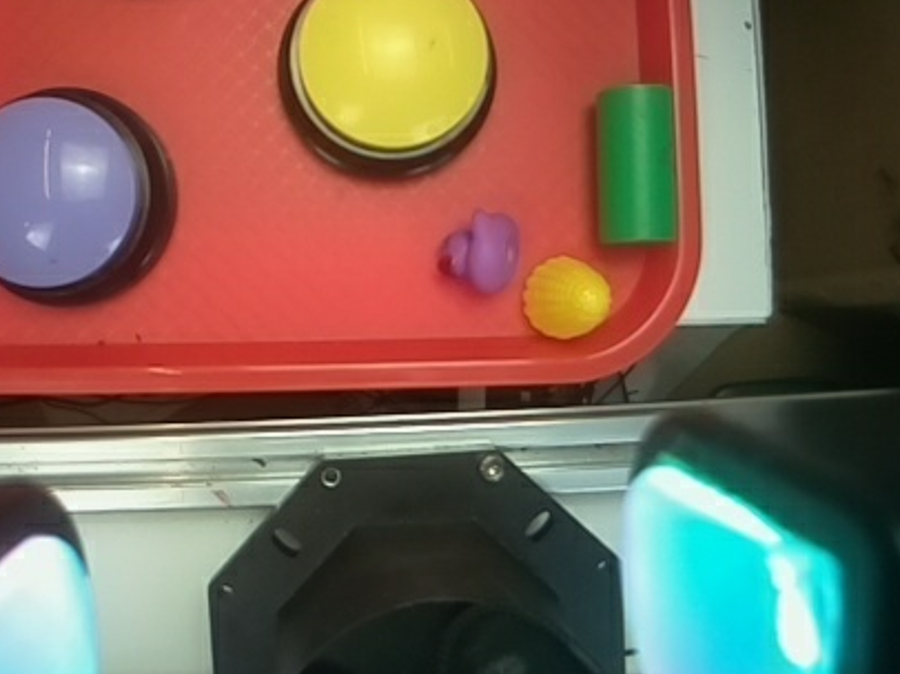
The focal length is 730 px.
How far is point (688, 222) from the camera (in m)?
0.289
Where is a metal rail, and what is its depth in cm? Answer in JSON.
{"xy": [244, 444], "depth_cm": 29.1}
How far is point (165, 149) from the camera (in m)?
0.299
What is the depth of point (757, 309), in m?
0.305
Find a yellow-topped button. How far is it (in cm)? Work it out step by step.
Position in the image: (391, 63)
Edges: (291, 57), (491, 57)
Apparent span = 491 - 291 = 200 px
Actual span ~ 7.5 cm
Depth = focal length * actual span / apparent span = 730 * 7.5 / 200 = 27.4 cm
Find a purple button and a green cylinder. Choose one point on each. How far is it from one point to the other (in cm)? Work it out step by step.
Purple button: pixel (54, 191), depth ~ 26.7 cm
Green cylinder: pixel (635, 160), depth ~ 28.1 cm
Gap across the image ~ 21.9 cm
Depth gap = 28.1 - 26.7 = 1.4 cm
Total distance = sqrt(gap across the image**2 + depth gap**2) = sqrt(21.9**2 + 1.4**2) = 21.9 cm
